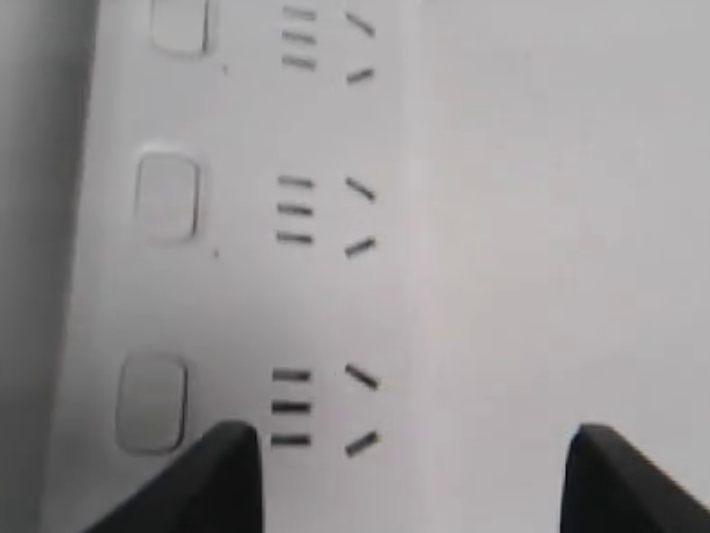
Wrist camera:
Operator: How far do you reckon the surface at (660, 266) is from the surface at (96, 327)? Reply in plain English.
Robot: Around 161 millimetres.
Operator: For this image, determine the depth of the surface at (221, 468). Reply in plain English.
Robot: The camera is 100 millimetres from the surface at (221, 468).
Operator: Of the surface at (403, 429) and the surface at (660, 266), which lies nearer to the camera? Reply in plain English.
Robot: The surface at (403, 429), it seems.
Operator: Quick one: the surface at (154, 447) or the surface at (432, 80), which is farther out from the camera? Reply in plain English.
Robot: It would be the surface at (432, 80).
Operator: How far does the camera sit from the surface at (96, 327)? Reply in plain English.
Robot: About 164 millimetres.
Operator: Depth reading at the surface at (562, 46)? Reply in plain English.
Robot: That's 263 millimetres.
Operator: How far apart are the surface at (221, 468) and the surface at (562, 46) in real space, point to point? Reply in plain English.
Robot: ~201 millimetres
